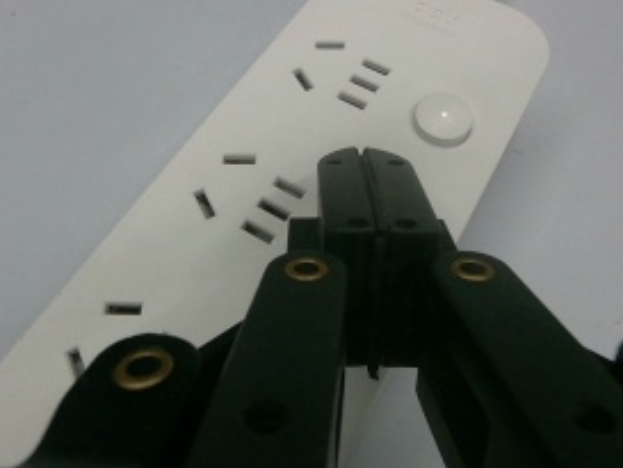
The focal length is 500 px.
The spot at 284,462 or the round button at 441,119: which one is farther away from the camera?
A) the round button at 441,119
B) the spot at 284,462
A
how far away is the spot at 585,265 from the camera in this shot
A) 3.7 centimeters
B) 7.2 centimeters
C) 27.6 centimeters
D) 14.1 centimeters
D
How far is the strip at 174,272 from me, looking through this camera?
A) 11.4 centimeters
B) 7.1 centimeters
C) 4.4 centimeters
A
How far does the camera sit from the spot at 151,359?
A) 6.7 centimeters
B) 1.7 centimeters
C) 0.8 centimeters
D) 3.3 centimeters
A
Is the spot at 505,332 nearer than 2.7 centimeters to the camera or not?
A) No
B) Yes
A
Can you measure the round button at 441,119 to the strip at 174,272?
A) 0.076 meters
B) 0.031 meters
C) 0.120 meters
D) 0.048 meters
A
